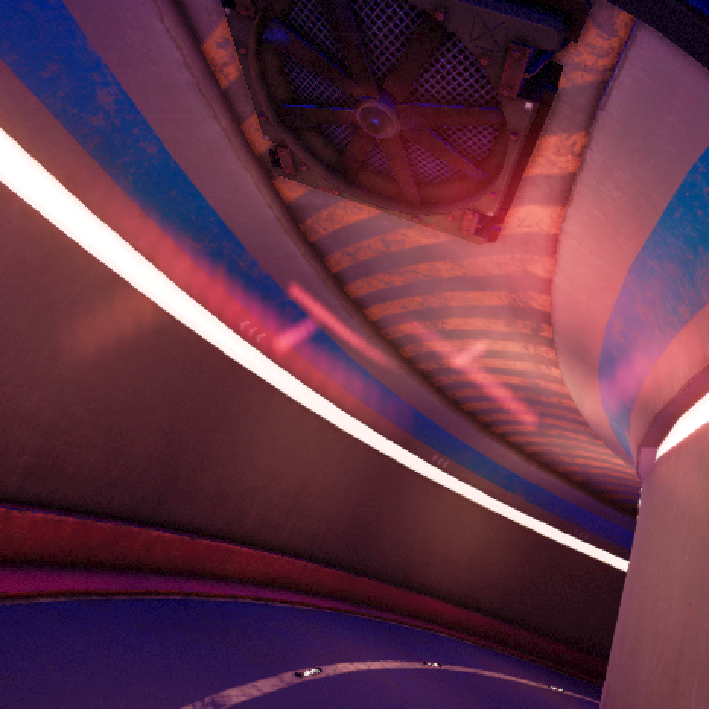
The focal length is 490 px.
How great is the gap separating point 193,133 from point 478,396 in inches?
729

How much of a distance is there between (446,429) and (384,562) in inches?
328

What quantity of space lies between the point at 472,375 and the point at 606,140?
1621 cm

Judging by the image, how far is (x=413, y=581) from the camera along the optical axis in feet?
96.3

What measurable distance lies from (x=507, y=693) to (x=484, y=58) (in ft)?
76.4

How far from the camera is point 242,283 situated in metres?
17.1

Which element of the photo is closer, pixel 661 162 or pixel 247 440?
pixel 661 162

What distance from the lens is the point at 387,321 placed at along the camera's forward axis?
66.7ft

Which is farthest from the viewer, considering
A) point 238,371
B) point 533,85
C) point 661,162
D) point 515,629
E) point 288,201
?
point 515,629

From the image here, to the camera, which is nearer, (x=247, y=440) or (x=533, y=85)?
(x=533, y=85)

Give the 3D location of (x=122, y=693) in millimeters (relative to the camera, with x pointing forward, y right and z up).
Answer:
(9347, -4144, -6116)

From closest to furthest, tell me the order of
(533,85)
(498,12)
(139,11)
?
(498,12), (533,85), (139,11)

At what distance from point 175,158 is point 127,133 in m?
1.18

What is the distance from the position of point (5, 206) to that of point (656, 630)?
1467 cm

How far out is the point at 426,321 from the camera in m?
19.3

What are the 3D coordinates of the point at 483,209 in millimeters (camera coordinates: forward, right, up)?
(9957, 2728, 3061)

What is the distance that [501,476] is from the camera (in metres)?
32.3

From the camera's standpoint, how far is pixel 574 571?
3514 centimetres

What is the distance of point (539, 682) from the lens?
25.1 meters

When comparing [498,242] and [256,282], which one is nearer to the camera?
[498,242]

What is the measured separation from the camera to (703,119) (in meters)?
5.89

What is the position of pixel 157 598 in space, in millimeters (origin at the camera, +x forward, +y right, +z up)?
(15111, -5737, -7195)

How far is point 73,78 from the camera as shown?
10.3m
